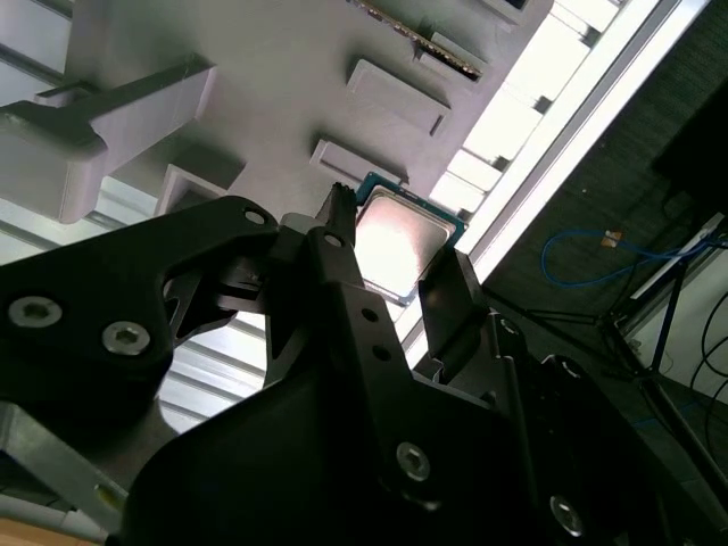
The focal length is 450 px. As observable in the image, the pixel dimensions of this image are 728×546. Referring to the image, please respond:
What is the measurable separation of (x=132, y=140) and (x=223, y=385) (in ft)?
0.848

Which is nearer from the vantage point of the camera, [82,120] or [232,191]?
[82,120]

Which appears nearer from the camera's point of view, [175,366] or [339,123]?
[339,123]

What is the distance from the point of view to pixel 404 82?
0.238 m

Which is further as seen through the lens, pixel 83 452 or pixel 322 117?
pixel 322 117

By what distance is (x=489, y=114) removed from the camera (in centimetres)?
26.1

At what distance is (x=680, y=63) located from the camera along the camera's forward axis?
3.271 feet

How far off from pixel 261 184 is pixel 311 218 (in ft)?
0.536

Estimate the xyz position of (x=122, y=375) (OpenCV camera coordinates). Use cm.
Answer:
(-3.3, 1.5, 6.2)

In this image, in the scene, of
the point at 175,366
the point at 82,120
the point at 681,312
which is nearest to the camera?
the point at 82,120

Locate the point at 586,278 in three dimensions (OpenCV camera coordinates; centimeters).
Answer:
(65.2, 2.6, 130.7)

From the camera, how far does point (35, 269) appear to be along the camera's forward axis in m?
0.070

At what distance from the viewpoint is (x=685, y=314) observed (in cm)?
120.1

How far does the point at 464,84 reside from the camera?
0.245 metres

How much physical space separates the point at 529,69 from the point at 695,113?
1093mm

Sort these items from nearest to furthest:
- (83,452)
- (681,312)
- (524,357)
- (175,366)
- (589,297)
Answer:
(83,452), (524,357), (175,366), (681,312), (589,297)

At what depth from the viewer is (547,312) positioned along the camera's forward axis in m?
1.247

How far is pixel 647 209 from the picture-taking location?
1.185 meters

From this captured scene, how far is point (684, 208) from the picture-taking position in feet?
3.856

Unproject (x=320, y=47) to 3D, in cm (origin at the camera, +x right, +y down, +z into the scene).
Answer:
(-2.3, -11.8, 23.9)

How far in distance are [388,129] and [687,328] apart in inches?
52.38

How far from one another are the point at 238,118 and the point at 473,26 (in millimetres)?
138

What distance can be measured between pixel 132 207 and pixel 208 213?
23.1 centimetres
